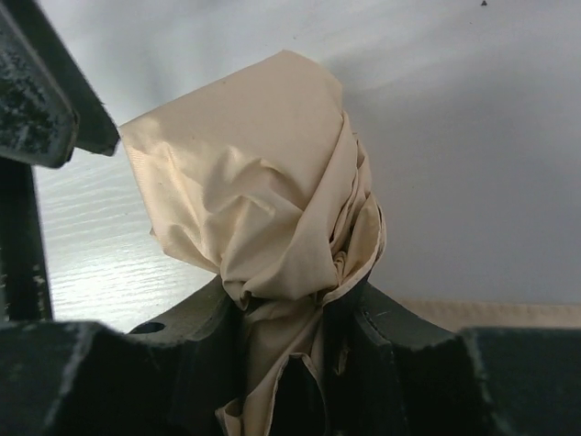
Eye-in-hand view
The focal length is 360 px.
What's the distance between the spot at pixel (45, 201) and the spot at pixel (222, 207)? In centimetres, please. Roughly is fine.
20 centimetres
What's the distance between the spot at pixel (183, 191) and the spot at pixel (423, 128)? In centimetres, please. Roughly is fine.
11 centimetres
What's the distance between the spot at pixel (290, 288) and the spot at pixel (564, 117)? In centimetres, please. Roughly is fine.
13 centimetres
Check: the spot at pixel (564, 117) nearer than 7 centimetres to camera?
No
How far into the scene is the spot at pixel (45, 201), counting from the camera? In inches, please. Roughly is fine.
9 inches
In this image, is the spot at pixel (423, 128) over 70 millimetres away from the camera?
Yes
